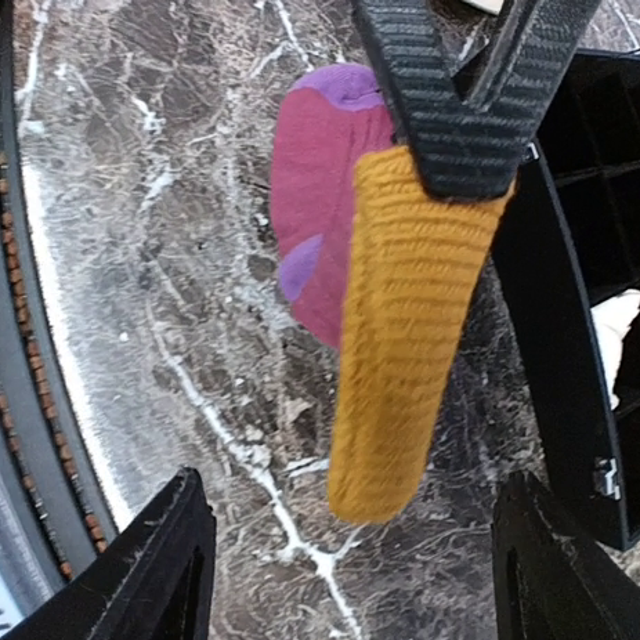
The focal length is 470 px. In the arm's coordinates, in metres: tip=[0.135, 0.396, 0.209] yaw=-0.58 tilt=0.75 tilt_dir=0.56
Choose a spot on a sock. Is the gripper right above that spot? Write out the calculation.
Sock: pixel (419, 252)
Going straight down, the gripper lands at: (338, 489)
Gap right in the image ≈ 0.010 m
Gap up in the image ≈ 0.043 m
Image right, in the arm's axes = (cos(yaw), sin(yaw)) = (cos(-0.58), sin(-0.58)) = (0.836, -0.548)
Image up, in the arm's axes = (-sin(yaw), cos(yaw)) = (0.548, 0.836)
Move = gap right × image right + gap up × image up = 0.010 × (0.836, -0.548) + 0.043 × (0.548, 0.836) = (0.032, 0.030) m
Target = tip + move = (0.135, 0.396) + (0.032, 0.030) = (0.167, 0.426) m
Distance to move = √(0.032² + 0.030²) = 0.044 m
Lined up (within 0.02 m)? 0.044 ≥ 0.02, so no
